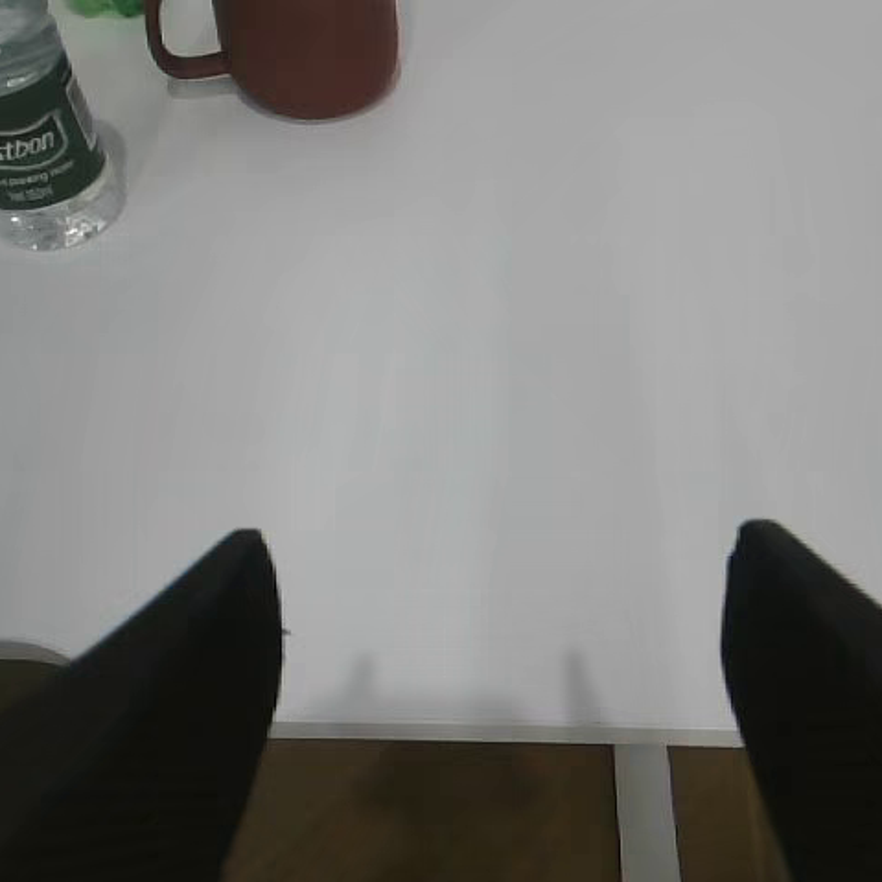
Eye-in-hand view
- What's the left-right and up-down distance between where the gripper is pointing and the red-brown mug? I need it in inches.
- Left 3.5 inches and up 2.0 inches
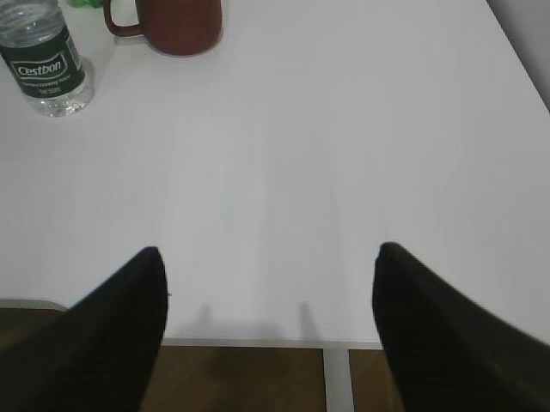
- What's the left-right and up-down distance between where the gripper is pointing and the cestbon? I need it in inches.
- Left 6.7 inches and up 1.0 inches
